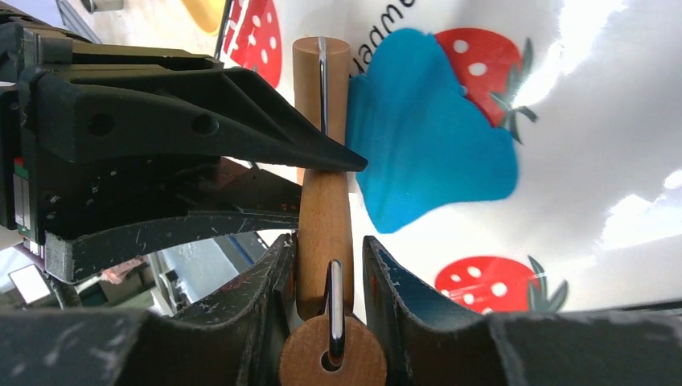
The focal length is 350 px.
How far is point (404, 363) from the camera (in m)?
0.031
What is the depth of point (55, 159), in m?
0.106
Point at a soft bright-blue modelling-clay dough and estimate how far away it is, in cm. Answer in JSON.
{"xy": [441, 157], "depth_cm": 17.9}
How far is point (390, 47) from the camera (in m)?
0.174
